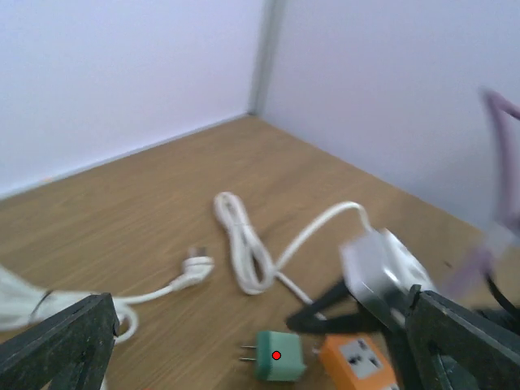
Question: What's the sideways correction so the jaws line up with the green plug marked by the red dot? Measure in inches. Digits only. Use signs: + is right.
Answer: 0.6

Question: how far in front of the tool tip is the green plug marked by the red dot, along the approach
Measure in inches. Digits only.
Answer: 5.6

